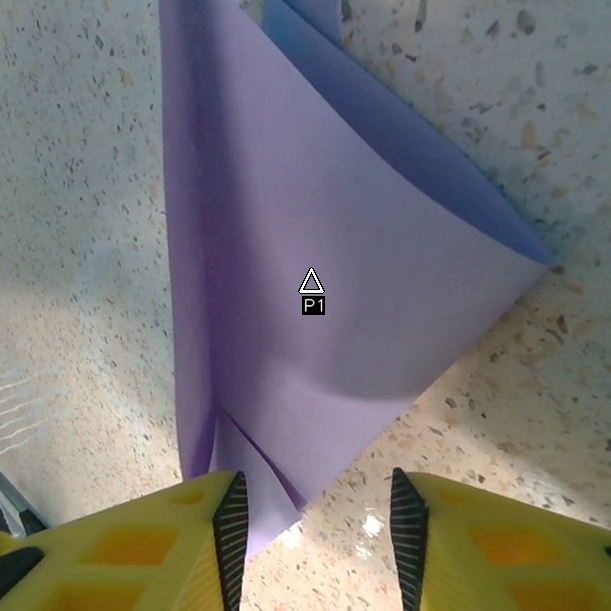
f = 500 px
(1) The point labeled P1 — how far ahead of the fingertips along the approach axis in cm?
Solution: Approximately 4.1cm
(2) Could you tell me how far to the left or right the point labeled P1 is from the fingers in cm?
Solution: Left: 0.2cm
